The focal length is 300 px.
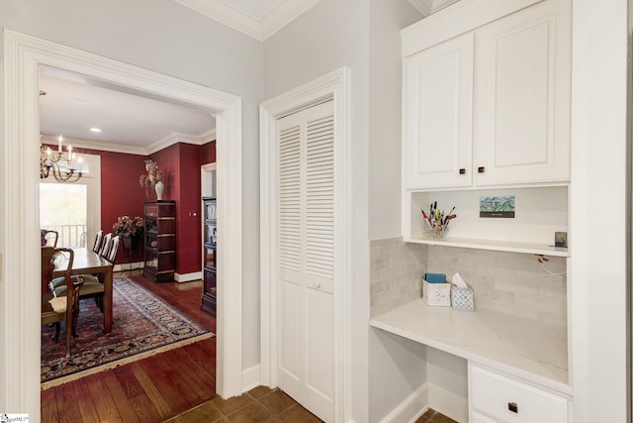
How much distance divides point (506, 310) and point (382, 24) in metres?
1.81

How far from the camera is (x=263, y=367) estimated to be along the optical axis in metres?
2.29

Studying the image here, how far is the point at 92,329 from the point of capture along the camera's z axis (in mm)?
3395

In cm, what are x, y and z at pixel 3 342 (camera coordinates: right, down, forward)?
(-145, 60, 138)

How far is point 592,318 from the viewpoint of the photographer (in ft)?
3.40

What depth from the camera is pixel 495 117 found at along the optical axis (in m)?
1.50

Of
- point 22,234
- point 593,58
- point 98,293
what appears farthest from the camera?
point 98,293

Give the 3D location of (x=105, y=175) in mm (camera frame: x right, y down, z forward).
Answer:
(-4360, -735, 6184)

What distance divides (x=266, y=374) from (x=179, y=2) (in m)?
2.64

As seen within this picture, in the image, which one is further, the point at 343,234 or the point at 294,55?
the point at 294,55

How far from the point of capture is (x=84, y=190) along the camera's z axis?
6.00 m

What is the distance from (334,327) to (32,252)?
1614mm

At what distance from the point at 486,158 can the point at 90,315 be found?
4711mm

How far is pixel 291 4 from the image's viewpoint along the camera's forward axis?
202cm

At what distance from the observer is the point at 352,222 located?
67.5 inches

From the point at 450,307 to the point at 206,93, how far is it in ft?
6.97

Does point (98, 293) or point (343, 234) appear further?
point (98, 293)

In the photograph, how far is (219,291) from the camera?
7.23 feet

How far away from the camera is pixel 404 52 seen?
1.85m

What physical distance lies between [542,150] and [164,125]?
502cm

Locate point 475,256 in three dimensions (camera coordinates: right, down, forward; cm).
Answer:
(101, 28, 190)

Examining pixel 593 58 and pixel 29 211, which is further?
pixel 29 211

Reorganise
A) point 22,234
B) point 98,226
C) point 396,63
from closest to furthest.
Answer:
point 22,234 < point 396,63 < point 98,226
